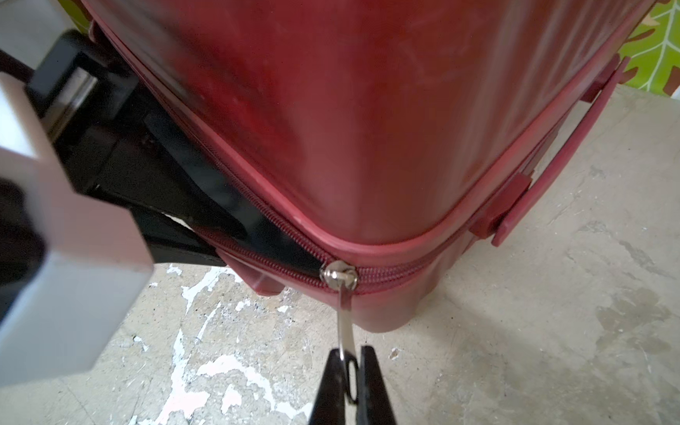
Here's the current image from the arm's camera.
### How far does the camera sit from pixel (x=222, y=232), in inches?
It's roughly 5.4 in from the lens.

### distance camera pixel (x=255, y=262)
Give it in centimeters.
It's roughly 13.0 cm from the lens.

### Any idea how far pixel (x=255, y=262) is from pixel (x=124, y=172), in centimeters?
The distance is about 6.3 cm.

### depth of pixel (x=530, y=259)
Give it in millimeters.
Somewhere near 236 mm.

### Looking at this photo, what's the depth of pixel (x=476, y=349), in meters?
Roughly 0.202 m.

